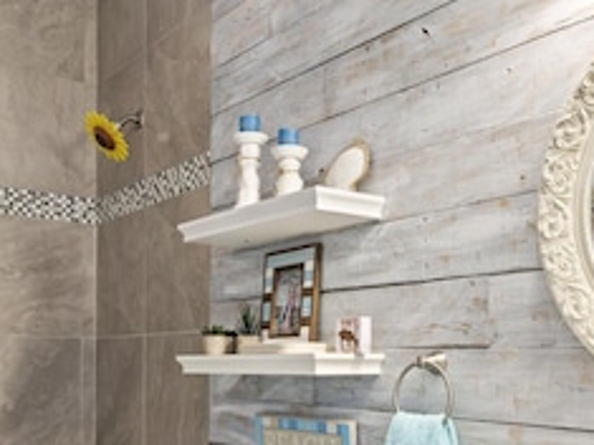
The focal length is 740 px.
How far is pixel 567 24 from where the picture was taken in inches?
53.8

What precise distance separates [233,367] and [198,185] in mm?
805

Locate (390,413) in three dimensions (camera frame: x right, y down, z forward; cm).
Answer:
(20, 42, 157)

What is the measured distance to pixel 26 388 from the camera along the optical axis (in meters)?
2.75

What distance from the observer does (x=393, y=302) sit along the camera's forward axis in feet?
5.29

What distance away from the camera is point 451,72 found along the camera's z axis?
1563mm

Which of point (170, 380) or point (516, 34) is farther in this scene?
point (170, 380)

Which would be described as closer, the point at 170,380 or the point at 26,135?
the point at 170,380

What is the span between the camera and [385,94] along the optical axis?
1711 millimetres

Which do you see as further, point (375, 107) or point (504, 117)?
point (375, 107)

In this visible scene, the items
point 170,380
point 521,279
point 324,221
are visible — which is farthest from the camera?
point 170,380

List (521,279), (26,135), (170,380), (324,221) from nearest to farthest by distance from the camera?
1. (521,279)
2. (324,221)
3. (170,380)
4. (26,135)

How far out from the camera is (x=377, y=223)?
169 centimetres

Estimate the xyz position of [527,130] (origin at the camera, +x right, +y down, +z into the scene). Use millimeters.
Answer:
(418, -158, 1399)

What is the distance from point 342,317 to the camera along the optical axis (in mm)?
1740

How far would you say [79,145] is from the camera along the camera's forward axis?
3.05 m

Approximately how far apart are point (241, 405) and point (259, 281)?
0.36 metres

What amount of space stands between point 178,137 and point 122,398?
0.98 metres

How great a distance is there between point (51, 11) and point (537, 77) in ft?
7.37

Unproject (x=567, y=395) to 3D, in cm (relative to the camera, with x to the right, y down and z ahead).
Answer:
(47, 31, 126)

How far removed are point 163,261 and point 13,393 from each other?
82cm

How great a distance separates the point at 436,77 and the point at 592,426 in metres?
0.77

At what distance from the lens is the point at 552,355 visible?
1.30m
